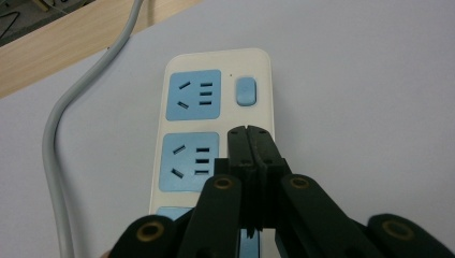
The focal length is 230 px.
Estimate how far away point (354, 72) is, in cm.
16.7
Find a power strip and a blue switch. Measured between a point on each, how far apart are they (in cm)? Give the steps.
Power strip: pixel (217, 99), depth ≈ 14.2 cm
Blue switch: pixel (245, 92), depth ≈ 13.9 cm
Offset across the image ≈ 1.7 cm
Depth offset = 14.2 − 13.9 = 0.3 cm
Total distance = √(offset across the image² + depth offset²) = √(1.7² + 0.3²) = 1.7 cm
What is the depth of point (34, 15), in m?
1.27
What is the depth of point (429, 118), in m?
0.15
